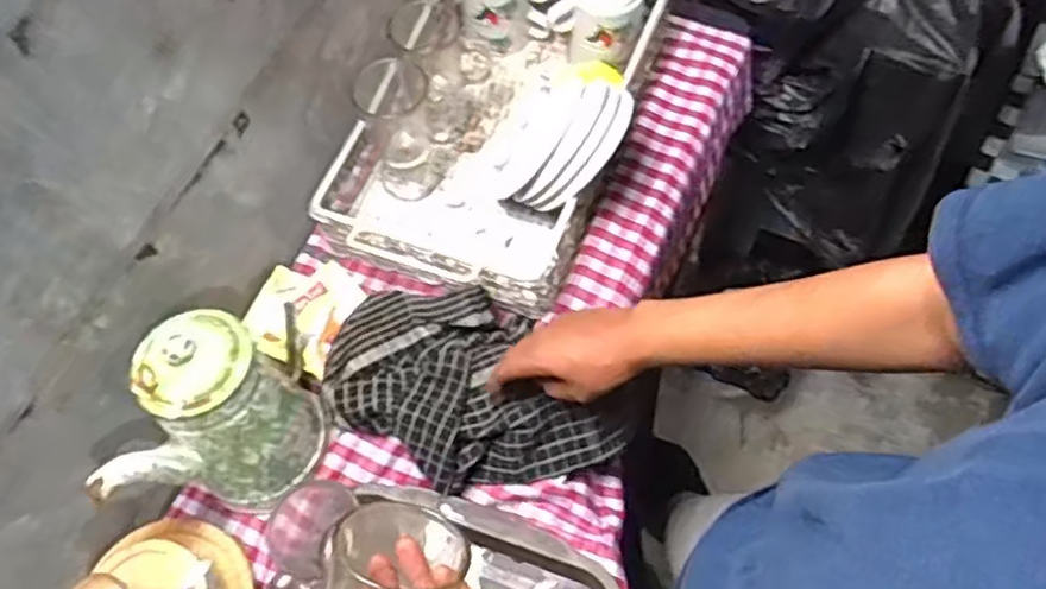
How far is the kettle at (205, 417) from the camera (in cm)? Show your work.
Edge pixels: (89, 474), (311, 474)
Real size ≈ 19.7 cm
Size in the image = 311 - 89 = 222 px
Focal length ≈ 790 px
Distance = focal length · real size / size in the image = 790 · 19.7 / 222 = 70.1 cm
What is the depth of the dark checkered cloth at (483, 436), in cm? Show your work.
Edge pixels: (363, 300), (602, 465)
Real size ≈ 27.9 cm
Size in the image = √((602 - 363)² + (465 - 300)²) = 290 px
Distance = focal length · real size / size in the image = 790 · 27.9 / 290 = 76.0 cm
